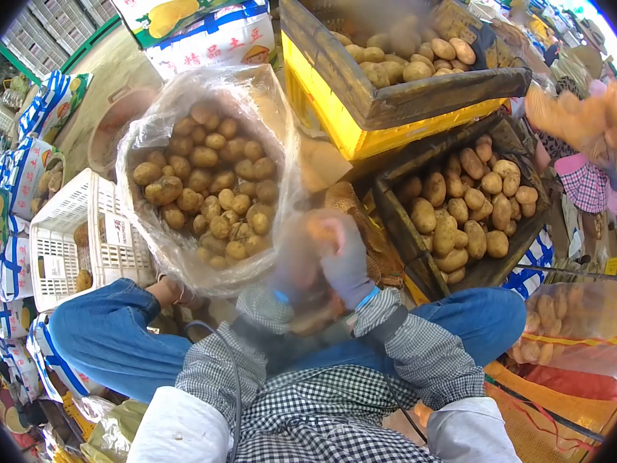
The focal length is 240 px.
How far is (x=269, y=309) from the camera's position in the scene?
12.76 inches

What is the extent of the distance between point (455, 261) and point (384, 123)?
45.1 centimetres

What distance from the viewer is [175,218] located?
1.907ft

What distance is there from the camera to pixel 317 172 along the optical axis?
1.677 feet

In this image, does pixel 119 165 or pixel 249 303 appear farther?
pixel 119 165

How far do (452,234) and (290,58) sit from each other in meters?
0.64

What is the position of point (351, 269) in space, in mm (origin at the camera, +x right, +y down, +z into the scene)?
(63, 56, 345)

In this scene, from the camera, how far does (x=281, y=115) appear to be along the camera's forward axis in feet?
1.65

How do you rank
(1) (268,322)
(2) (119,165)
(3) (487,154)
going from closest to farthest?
(1) (268,322) → (2) (119,165) → (3) (487,154)

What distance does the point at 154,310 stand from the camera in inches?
17.85

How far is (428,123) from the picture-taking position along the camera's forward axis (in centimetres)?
48.2

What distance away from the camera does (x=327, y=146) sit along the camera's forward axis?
1.796ft

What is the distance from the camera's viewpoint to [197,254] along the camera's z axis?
2.032 ft

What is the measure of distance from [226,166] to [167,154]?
0.661 ft

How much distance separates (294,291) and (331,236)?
0.10 m

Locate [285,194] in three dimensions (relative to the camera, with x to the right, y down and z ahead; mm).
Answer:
(-44, -70, 447)

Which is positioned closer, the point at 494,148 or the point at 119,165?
the point at 119,165

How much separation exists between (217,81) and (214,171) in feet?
0.92

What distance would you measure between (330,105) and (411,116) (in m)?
0.20

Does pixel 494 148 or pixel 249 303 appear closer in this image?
pixel 249 303

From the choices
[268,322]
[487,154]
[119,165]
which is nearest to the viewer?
[268,322]

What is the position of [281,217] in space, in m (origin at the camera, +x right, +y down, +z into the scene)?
(-0.050, -0.025, 0.441)

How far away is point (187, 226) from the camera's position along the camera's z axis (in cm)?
66.2
